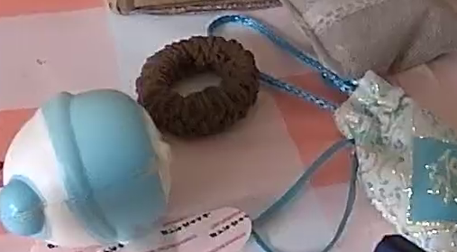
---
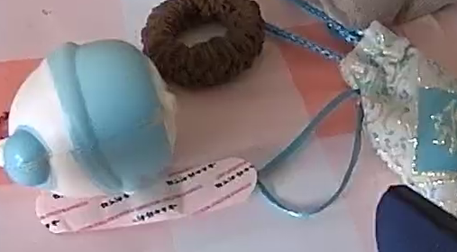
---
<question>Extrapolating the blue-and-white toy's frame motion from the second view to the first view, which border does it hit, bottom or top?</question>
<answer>bottom</answer>
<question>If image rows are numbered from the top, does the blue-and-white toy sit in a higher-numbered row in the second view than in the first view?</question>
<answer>no</answer>
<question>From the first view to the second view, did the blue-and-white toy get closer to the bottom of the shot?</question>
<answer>no</answer>
